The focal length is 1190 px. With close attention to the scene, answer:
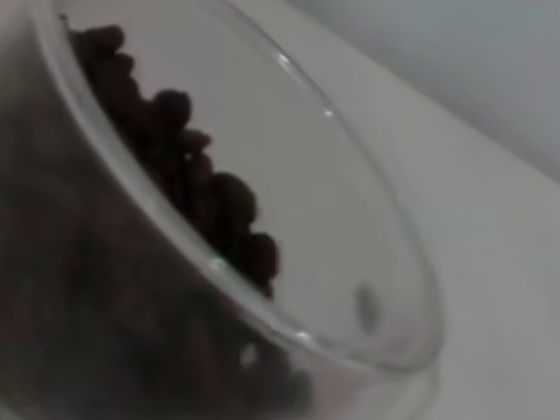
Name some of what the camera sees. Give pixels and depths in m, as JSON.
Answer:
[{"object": "beans", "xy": [191, 179], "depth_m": 0.206}]

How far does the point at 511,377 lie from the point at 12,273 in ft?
1.009

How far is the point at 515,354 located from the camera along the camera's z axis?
0.466m

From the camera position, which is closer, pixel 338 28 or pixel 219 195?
pixel 219 195

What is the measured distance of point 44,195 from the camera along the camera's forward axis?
0.167m

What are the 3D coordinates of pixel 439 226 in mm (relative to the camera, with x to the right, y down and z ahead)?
(66, 7, 496)

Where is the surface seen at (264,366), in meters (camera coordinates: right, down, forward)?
(-0.002, 0.023, 0.175)

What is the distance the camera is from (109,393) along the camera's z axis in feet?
0.566

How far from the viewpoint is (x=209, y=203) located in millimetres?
207

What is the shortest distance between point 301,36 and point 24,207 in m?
0.362

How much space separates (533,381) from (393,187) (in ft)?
0.312

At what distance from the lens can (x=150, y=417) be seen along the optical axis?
6.88 inches

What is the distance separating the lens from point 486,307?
0.476 meters

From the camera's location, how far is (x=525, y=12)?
1.992ft

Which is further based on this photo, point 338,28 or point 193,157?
point 338,28

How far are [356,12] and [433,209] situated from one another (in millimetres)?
115

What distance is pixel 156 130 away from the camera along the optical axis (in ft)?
0.671
